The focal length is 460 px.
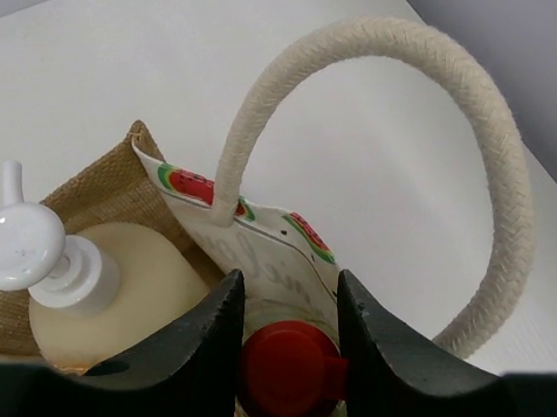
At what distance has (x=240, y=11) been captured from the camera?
17.59 inches

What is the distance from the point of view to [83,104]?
41.1 cm

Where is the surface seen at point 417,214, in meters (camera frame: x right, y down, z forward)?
(0.107, 0.005, 0.349)

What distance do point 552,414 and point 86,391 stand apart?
39 mm

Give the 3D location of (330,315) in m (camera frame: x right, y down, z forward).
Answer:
(0.026, 0.053, 0.223)

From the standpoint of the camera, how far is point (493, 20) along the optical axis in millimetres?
380

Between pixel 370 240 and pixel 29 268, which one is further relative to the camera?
pixel 370 240

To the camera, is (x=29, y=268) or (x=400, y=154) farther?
(x=400, y=154)

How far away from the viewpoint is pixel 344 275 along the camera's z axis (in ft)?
0.455

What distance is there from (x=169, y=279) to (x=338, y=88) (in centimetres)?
25.4

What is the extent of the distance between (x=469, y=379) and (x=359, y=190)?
0.299 metres

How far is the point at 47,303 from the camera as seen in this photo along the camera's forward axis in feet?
0.586

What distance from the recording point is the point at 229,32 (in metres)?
0.437

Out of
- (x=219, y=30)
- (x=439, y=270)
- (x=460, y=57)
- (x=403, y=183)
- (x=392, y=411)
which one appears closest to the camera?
(x=392, y=411)

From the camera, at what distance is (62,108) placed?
1.349ft

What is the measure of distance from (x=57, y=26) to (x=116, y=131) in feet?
0.467

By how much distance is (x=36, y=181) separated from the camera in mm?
382

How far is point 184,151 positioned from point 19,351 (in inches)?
7.87

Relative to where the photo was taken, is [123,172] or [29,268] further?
[123,172]

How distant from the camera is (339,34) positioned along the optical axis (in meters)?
0.118

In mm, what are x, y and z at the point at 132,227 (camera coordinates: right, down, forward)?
(-73, 10, 235)

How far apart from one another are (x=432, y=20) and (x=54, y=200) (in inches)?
15.91

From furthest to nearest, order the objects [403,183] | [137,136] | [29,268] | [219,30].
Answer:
[219,30] → [403,183] → [137,136] → [29,268]
